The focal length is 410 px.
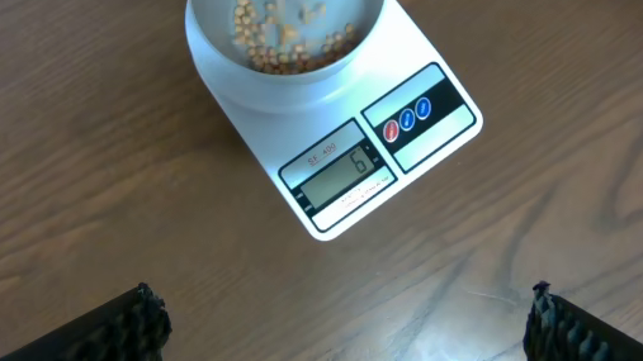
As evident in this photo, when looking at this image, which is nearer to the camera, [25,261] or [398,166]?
[398,166]

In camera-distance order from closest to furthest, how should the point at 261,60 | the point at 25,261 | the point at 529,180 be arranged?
the point at 261,60
the point at 529,180
the point at 25,261

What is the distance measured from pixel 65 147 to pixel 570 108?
39.3 cm

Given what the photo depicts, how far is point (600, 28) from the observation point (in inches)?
12.16

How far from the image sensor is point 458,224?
0.30 metres

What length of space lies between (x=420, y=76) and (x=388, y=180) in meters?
0.08

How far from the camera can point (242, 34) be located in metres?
0.28

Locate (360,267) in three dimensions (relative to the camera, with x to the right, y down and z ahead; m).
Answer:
(0.029, 0.064, 0.302)

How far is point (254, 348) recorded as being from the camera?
0.987ft

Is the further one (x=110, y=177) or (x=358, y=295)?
(x=110, y=177)

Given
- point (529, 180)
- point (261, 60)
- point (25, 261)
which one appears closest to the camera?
point (261, 60)

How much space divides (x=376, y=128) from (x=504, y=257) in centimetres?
13.3

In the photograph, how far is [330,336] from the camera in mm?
298

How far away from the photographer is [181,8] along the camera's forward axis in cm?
34.0

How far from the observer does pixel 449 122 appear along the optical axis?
0.29 metres

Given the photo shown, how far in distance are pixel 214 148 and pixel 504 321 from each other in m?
0.25

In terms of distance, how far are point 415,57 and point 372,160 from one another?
0.08m

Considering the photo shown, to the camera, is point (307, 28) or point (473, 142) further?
point (473, 142)

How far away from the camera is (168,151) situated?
32.5cm

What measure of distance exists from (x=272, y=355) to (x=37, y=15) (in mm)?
332

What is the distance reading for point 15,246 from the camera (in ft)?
1.07

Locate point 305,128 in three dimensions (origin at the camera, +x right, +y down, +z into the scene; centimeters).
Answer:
(-1.1, -3.7, 29.5)

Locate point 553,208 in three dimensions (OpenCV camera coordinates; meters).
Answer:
(0.173, 0.021, 0.295)
